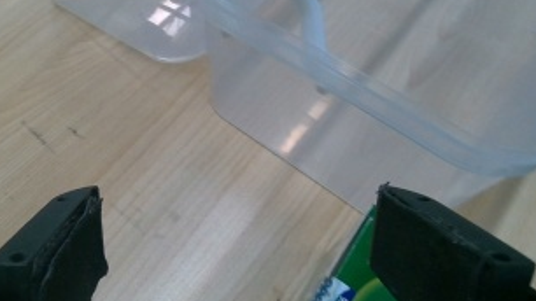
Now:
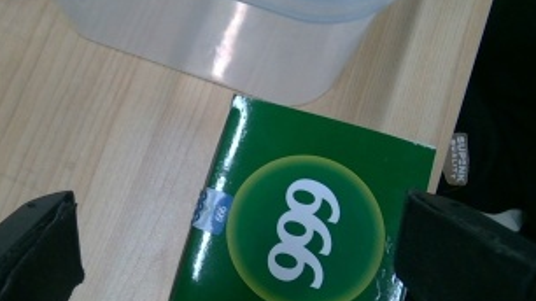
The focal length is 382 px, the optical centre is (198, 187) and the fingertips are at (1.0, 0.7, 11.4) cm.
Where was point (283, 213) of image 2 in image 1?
out of view
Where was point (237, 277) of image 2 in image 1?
out of view
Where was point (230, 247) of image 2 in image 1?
out of view
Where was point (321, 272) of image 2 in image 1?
out of view
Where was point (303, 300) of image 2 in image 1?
out of view
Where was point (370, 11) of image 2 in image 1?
[502, 173]
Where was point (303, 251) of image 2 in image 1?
out of view
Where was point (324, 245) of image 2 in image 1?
out of view
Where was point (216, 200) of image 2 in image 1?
[339, 290]
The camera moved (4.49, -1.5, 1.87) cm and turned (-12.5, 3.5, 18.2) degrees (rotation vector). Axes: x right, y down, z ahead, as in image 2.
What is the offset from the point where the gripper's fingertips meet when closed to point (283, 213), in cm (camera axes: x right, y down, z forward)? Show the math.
In image 1: out of view, so can't triangulate
Depth ≈ 13.5 cm
Right of the camera = (x − centre x) × depth / focal length = (283 − 198) × 13.5 / 382 = 3.0 cm
Down from the camera = (y − centre y) × depth / focal length = (213 − 187) × 13.5 / 382 = 0.9 cm
From the fingertips = (right, down, depth) − fingertips = (3.0, 0.9, 13.5) − (1.0, 0.7, 11.4) = (2.0, 0.2, 2.1) cm
Between the fingers? no
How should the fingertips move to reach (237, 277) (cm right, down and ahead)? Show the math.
In image 1: out of view, so can't triangulate
Depth ≈ 13.2 cm
Right of the camera = (x − centre x) × depth / focal length = (237 − 198) × 13.2 / 382 = 1.3 cm
Down from the camera = (y − centre y) × depth / focal length = (277 − 187) × 13.2 / 382 = 3.1 cm
From the fingertips = (right, down, depth) − fingertips = (1.3, 3.1, 13.2) − (1.0, 0.7, 11.4) = (0.3, 2.4, 1.8) cm
Between the fingers? no
